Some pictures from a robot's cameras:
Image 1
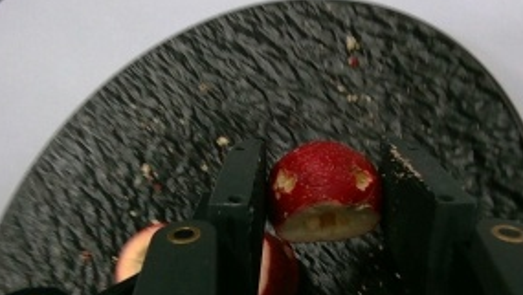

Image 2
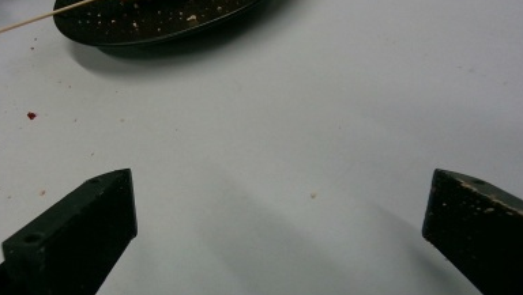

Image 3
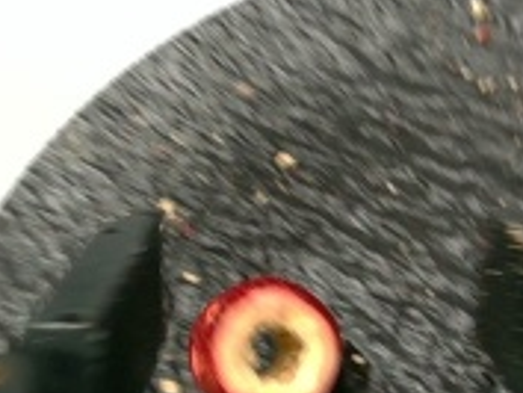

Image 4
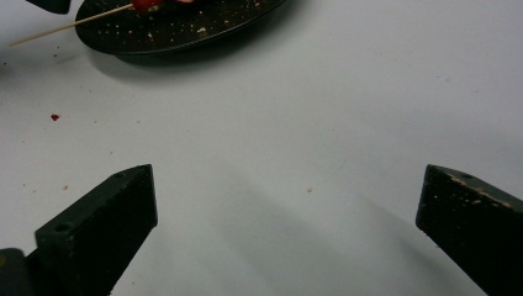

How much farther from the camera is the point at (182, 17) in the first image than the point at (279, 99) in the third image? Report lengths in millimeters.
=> 72
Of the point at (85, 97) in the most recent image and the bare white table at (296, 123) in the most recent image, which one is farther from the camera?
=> point at (85, 97) in the most recent image
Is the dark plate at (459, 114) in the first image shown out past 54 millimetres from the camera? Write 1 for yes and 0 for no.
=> 1
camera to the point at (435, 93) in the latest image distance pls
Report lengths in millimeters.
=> 146
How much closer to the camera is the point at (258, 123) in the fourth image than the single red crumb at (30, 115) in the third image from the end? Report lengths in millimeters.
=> 34
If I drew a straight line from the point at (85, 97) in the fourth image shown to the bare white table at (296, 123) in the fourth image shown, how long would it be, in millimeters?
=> 163
